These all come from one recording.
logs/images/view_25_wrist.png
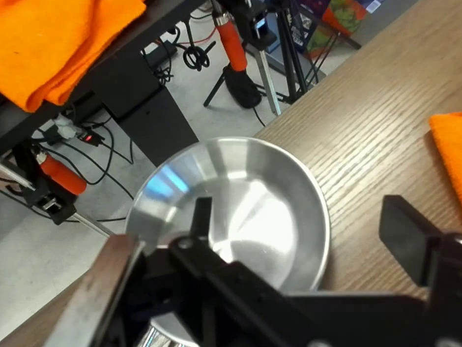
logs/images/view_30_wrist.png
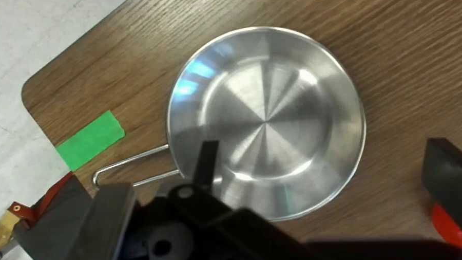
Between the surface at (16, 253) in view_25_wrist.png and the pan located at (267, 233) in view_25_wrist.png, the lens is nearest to the pan located at (267, 233) in view_25_wrist.png.
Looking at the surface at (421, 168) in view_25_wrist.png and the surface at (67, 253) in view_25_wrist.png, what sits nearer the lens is the surface at (421, 168) in view_25_wrist.png.
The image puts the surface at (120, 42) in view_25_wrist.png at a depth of 32.3 cm.
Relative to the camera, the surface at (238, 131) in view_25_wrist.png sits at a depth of 119.5 cm.
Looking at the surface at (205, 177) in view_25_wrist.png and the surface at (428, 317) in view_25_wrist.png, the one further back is the surface at (205, 177) in view_25_wrist.png.
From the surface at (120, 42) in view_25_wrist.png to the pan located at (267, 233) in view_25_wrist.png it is 21.4 cm.
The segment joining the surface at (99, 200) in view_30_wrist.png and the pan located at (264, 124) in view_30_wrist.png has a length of 18.9 cm.
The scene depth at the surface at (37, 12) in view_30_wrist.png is 106.5 cm.
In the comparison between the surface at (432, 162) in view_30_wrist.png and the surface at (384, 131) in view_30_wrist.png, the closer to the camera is the surface at (432, 162) in view_30_wrist.png.
